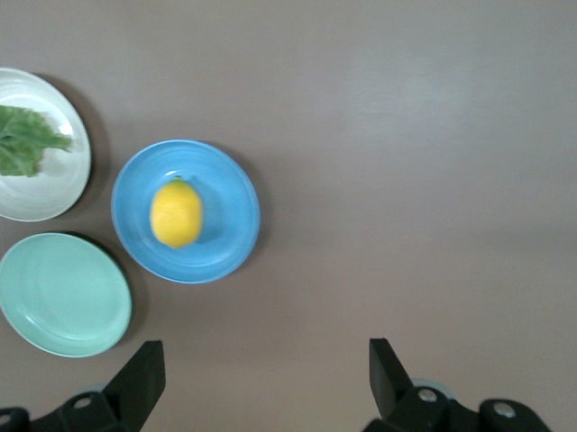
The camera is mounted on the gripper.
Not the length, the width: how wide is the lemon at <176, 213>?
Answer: Around 0.069 m.
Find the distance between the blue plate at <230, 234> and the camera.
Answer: Around 0.486 m.
